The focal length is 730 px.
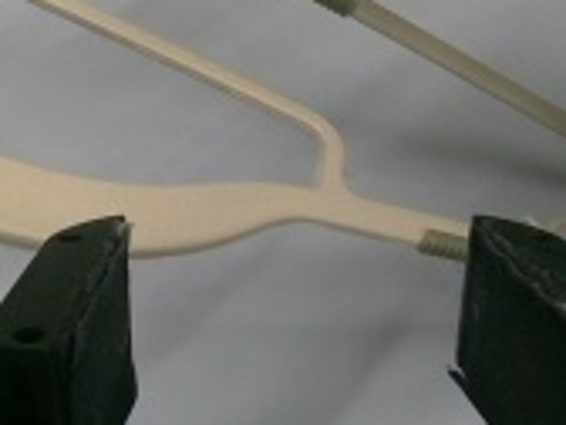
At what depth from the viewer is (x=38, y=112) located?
0.272 m

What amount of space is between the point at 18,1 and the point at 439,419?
0.243 meters

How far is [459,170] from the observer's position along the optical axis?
0.290 meters

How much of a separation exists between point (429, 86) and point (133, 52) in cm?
12.7

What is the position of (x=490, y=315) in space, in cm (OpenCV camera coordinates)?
(2.8, 1.4, 10.0)

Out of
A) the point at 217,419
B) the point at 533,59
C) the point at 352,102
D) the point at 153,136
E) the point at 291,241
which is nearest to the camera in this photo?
the point at 217,419

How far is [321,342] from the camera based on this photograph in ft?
0.731

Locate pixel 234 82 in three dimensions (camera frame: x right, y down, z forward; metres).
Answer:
(-0.020, -0.052, 0.301)

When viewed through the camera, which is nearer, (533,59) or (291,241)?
(291,241)

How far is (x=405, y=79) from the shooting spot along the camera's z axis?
0.326 metres

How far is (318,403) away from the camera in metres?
0.208

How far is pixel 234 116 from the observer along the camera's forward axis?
0.290 m

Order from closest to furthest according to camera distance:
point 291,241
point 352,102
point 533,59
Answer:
point 291,241 < point 352,102 < point 533,59

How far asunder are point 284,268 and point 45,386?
171 mm

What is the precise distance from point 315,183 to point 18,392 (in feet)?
0.647

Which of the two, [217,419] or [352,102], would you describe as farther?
[352,102]

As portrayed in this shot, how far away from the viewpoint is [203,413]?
0.200m

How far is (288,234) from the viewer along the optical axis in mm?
251

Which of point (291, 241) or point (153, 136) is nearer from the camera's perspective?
point (291, 241)

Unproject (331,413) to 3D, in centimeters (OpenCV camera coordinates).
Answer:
(1.4, 5.8, 20.7)

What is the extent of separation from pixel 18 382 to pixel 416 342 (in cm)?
17.3

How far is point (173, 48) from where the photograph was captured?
0.307 meters
